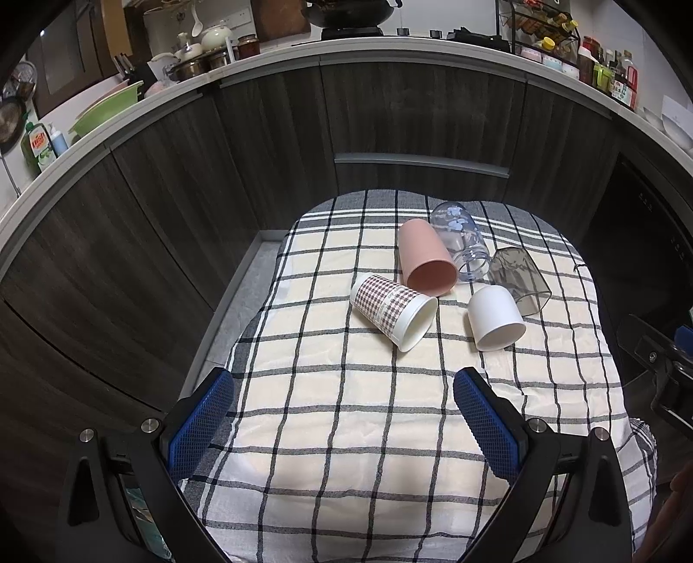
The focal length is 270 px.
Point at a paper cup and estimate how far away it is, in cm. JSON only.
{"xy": [398, 309], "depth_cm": 29.0}
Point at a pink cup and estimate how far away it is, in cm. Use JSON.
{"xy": [436, 274], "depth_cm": 36.9}
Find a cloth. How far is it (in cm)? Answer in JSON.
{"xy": [342, 452], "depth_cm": 25.5}
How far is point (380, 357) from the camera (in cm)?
32.4
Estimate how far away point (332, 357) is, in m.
0.329
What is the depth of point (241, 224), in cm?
99.8
